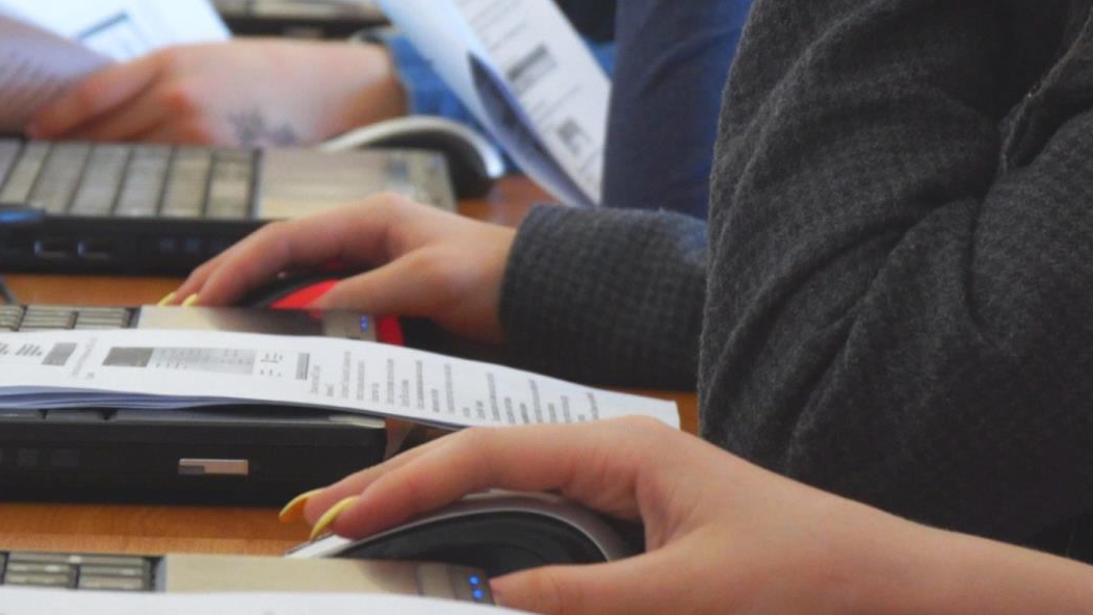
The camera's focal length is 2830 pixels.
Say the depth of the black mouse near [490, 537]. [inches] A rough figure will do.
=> 30 inches
